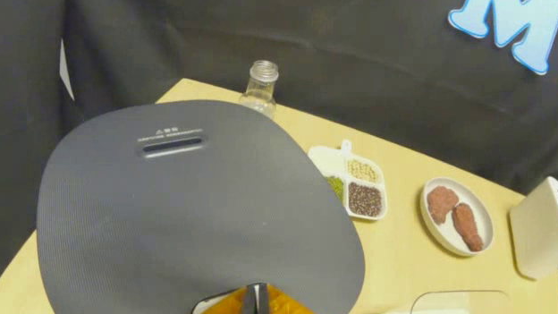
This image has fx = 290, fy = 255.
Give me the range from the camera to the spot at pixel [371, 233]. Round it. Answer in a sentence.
From where the picture was taken, the spot at pixel [371, 233] is about 17 inches away.
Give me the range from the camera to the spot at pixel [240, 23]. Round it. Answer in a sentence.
From where the picture was taken, the spot at pixel [240, 23] is about 23 inches away.
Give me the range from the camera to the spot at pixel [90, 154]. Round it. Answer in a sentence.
From where the picture was taken, the spot at pixel [90, 154] is about 7 inches away.
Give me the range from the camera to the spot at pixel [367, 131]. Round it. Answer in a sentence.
From where the picture was taken, the spot at pixel [367, 131] is about 30 inches away.
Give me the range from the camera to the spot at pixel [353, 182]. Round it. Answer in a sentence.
From where the picture was taken, the spot at pixel [353, 182] is about 20 inches away.
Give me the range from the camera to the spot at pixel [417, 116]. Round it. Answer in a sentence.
From where the picture was taken, the spot at pixel [417, 116] is about 28 inches away.
